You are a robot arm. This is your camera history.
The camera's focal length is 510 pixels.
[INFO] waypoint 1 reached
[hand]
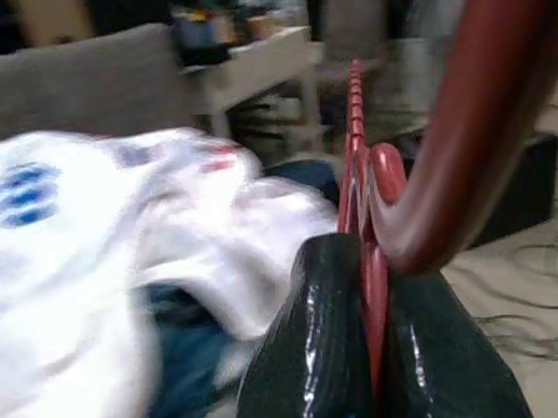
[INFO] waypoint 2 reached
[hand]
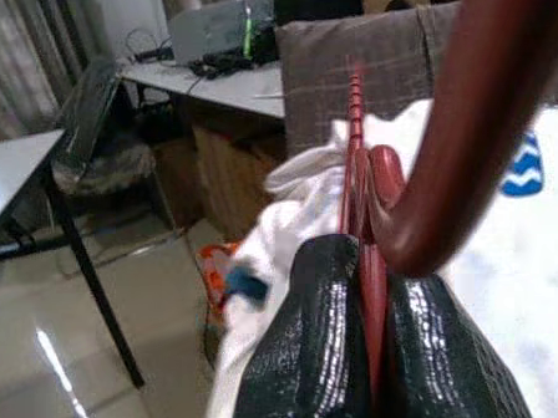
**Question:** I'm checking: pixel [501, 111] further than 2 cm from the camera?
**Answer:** yep

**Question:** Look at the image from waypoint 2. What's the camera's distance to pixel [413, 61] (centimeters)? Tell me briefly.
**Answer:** About 61 cm from the camera.

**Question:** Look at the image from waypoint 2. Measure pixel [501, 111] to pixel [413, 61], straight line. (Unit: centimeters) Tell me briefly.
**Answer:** Somewhere around 61 cm.

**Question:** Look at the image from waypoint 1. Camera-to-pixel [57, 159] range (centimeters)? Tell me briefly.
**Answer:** Roughly 40 cm.

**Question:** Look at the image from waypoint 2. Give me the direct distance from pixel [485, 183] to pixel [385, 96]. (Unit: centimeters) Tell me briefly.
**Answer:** Straight line: 59 cm.

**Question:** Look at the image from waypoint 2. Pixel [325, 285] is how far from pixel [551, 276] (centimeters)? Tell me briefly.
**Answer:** Best guess: 21 cm.

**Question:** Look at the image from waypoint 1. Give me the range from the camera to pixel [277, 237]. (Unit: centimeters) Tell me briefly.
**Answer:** It's roughly 35 cm from the lens.

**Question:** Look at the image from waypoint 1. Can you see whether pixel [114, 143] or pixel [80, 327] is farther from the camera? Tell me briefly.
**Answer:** Looks like pixel [114, 143].

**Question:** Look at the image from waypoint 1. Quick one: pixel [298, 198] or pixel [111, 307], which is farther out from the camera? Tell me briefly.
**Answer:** I'd go with pixel [298, 198].

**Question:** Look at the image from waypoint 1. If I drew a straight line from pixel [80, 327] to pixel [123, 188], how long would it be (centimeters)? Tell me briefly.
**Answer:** Around 13 cm, point to point.

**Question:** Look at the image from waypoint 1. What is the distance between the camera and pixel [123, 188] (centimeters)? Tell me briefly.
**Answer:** It's roughly 38 cm from the lens.

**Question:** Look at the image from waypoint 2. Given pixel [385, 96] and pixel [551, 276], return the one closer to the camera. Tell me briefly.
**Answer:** pixel [551, 276]

